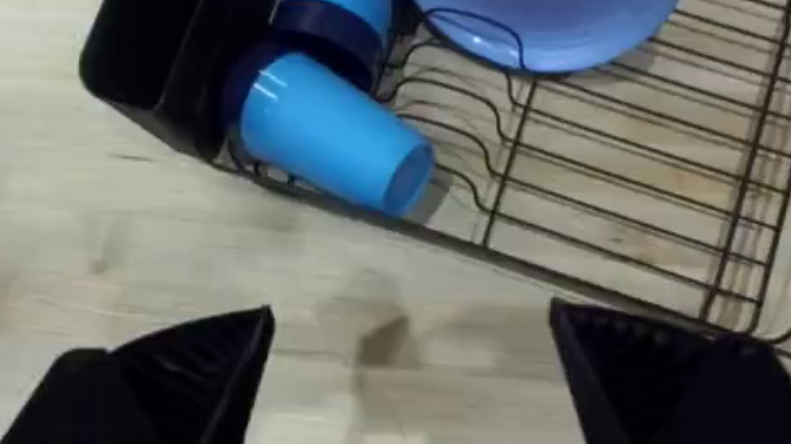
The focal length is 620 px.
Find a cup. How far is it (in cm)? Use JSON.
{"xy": [318, 130], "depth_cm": 35.8}
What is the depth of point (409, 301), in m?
0.446
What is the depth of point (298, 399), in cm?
43.7
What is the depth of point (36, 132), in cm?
47.1
